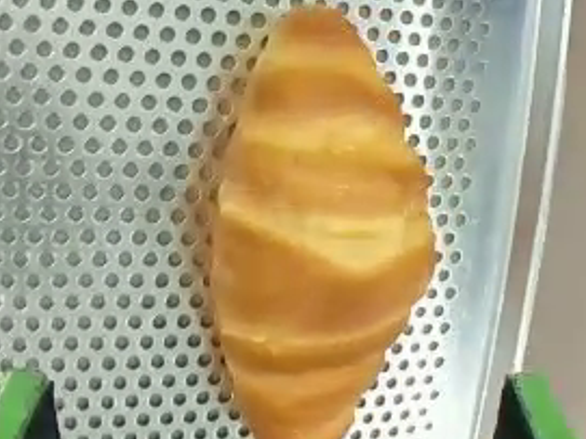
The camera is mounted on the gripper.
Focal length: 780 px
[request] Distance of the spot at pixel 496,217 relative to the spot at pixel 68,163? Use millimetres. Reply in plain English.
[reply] Straight-line distance, the spot at pixel 68,163 to the spot at pixel 496,217: 157 mm.
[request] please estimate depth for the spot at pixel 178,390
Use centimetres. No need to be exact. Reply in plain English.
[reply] Looking through the camera, the spot at pixel 178,390 is about 26 cm away.
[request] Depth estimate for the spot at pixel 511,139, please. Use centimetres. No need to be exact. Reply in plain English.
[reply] The range from the camera to the spot at pixel 511,139 is 28 cm.
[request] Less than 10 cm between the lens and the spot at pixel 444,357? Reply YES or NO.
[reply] NO.
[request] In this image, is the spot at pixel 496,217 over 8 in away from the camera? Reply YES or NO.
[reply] YES.
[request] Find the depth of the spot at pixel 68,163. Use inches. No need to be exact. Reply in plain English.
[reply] The spot at pixel 68,163 appears at a camera distance of 9 in.
